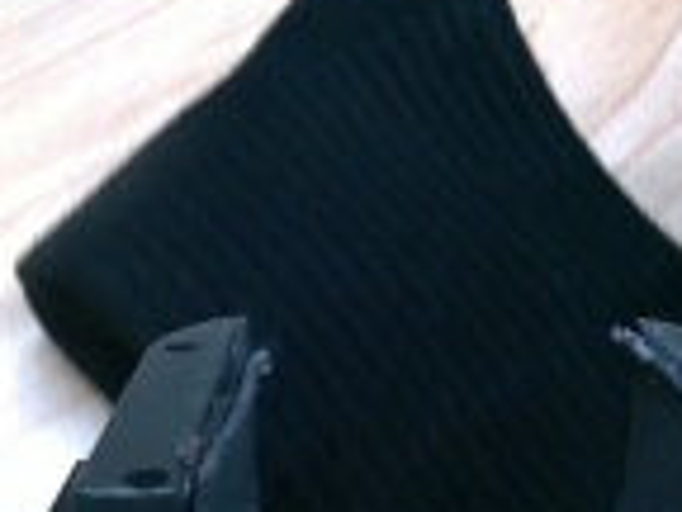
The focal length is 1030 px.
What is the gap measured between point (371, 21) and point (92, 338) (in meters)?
0.07

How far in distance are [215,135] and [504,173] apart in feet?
0.15

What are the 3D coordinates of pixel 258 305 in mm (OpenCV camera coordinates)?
(-11, 7, 141)

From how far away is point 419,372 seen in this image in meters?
0.14

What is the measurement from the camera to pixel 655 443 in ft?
0.30

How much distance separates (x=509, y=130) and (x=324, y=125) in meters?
0.03

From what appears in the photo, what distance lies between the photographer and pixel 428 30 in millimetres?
177

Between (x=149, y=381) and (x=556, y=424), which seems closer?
(x=149, y=381)

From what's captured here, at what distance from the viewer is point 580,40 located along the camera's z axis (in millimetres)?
210

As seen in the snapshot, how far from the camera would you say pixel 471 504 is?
123 mm

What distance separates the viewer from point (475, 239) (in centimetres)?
15.9

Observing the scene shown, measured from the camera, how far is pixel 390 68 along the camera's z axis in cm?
17.4

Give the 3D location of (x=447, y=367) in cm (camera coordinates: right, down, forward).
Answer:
(1.4, 1.5, 13.8)

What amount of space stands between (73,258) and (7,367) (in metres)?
0.02

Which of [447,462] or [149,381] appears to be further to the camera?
[447,462]

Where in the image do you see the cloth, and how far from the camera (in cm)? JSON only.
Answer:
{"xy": [404, 253], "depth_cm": 15.4}

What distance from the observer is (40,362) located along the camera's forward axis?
0.15m

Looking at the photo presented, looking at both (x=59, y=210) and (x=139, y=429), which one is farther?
(x=59, y=210)
